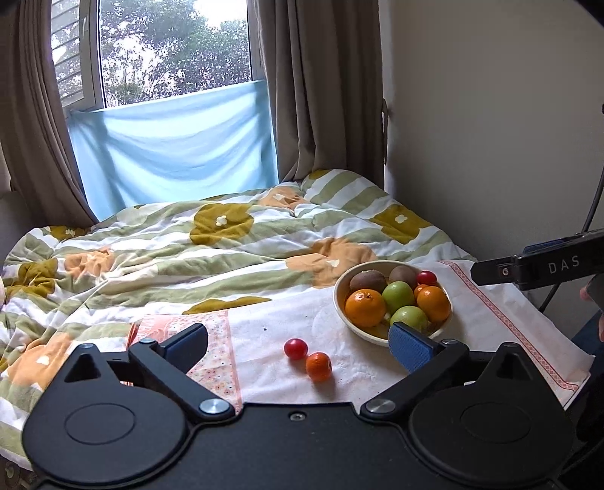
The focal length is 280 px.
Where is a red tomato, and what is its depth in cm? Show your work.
Location: (295, 348)
Endpoints: (283, 349), (307, 349)
Span in the image = 307 - 283 = 24 px
Real span ≈ 3.4 cm
Distance = focal length * real span / span in the image = 280 * 3.4 / 24 = 39.7 cm
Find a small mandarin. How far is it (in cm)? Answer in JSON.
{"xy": [319, 366], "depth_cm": 34.3}
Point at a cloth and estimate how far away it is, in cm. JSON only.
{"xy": [340, 369], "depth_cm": 36.8}
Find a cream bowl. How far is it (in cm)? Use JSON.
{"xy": [342, 316], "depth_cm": 40.6}
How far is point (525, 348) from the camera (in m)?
0.342
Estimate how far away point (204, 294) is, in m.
0.797
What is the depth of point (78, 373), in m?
0.070
